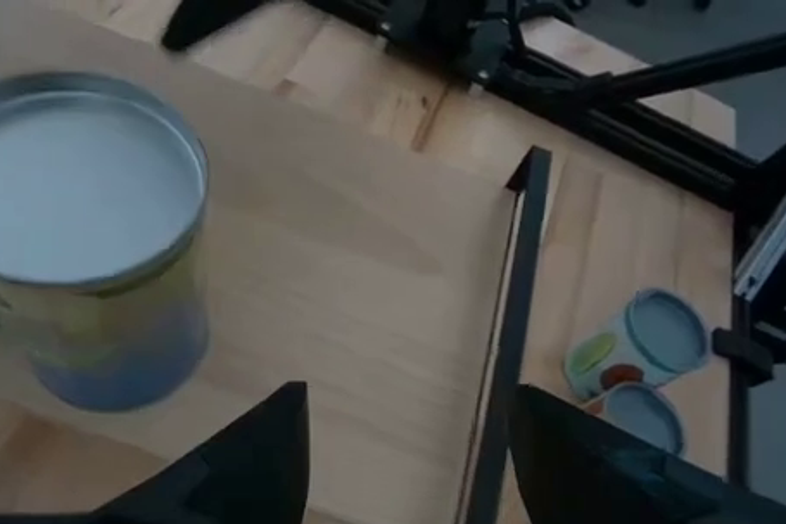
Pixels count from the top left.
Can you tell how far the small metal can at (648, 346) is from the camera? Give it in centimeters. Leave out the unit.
38
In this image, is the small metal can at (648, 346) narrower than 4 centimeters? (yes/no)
no
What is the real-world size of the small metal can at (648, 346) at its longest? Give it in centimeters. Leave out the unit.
10
